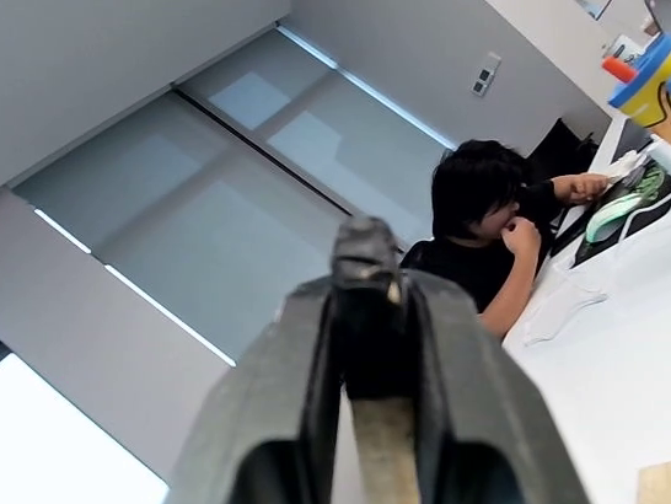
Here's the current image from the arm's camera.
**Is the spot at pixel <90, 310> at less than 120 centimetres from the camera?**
No.

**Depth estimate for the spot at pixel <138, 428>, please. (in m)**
About 1.533 metres.

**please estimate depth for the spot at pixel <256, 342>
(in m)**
Approximately 0.070 metres.

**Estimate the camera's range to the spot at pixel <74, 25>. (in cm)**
I'd estimate 164.4 centimetres.

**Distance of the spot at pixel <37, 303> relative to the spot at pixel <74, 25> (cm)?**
That's roughly 114.8 centimetres.

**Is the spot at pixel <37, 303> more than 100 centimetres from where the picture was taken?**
Yes.

